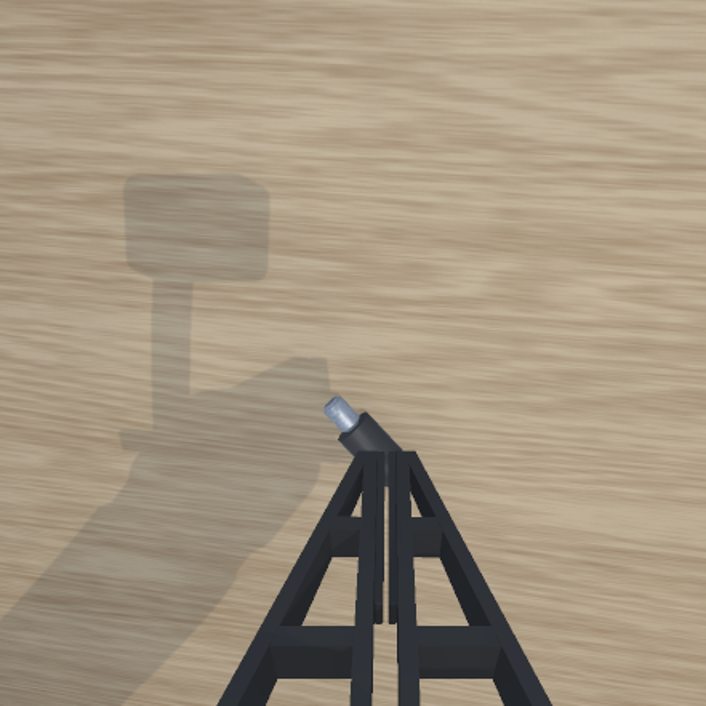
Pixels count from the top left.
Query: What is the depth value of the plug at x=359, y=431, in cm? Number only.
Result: 20.2
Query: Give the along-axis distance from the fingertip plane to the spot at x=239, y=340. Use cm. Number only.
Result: 9.6
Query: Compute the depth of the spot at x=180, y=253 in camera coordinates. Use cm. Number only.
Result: 20.6
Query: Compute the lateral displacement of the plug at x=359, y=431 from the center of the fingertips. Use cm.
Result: 1.2 to the left
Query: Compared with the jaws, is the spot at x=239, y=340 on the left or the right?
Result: left
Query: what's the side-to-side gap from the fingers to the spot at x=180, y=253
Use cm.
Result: 8.5 to the left
